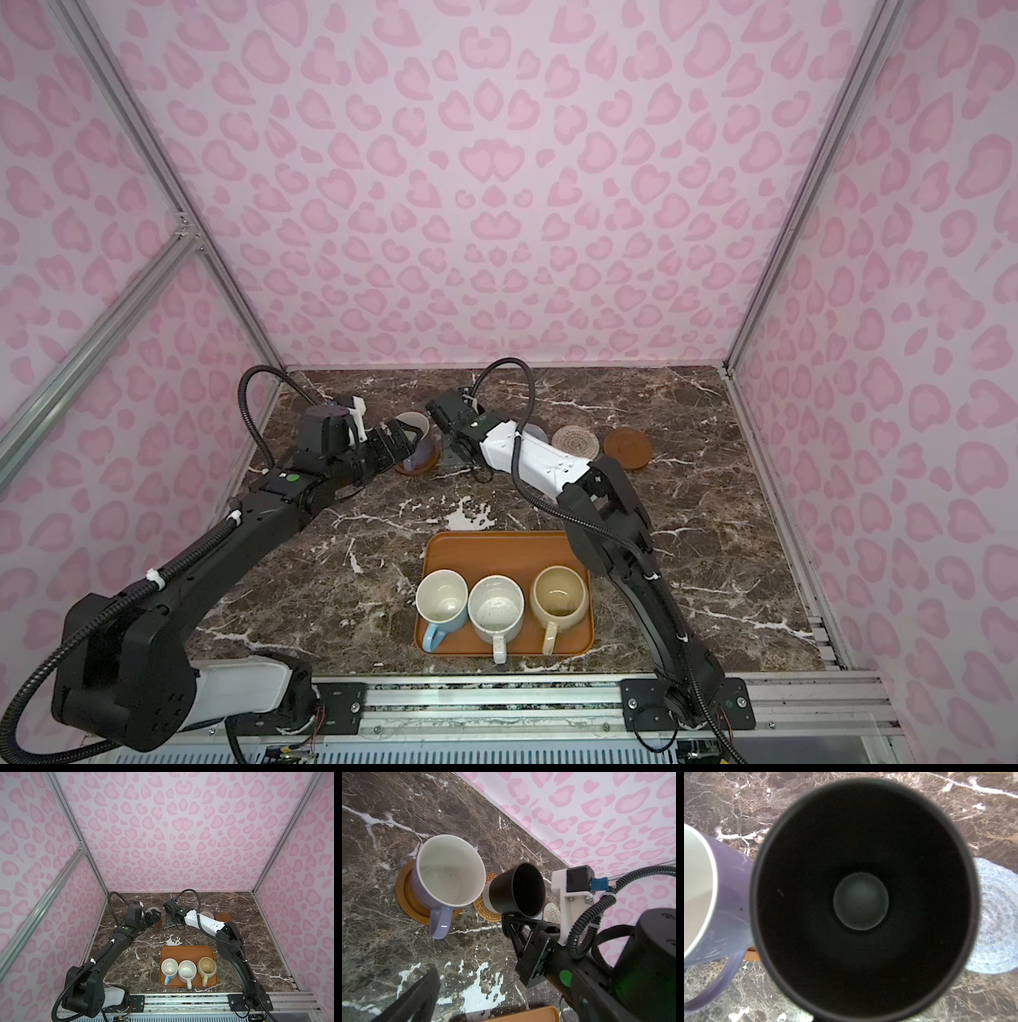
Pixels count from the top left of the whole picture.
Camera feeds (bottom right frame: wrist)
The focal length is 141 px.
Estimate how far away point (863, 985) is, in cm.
7.3
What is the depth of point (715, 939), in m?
0.084
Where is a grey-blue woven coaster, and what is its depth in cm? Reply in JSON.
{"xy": [1006, 919], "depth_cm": 13.9}
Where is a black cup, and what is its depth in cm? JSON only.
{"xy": [863, 897], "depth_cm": 14.3}
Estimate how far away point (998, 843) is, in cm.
15.4
